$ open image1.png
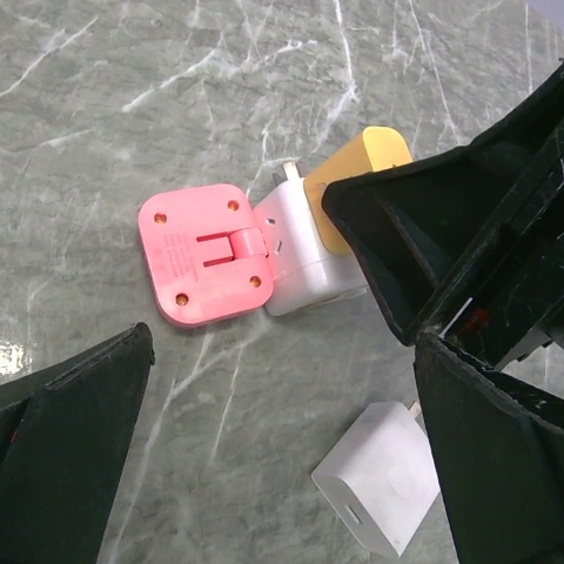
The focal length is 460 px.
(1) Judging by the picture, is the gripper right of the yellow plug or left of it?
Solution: left
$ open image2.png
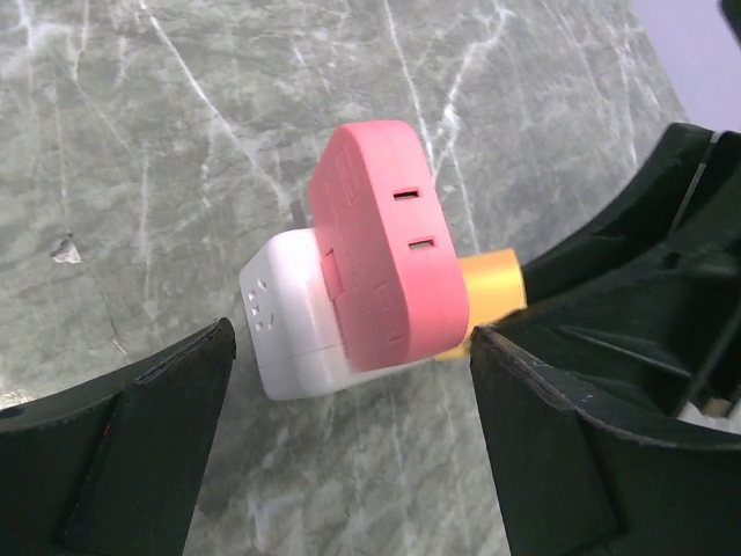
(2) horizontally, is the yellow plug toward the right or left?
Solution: right
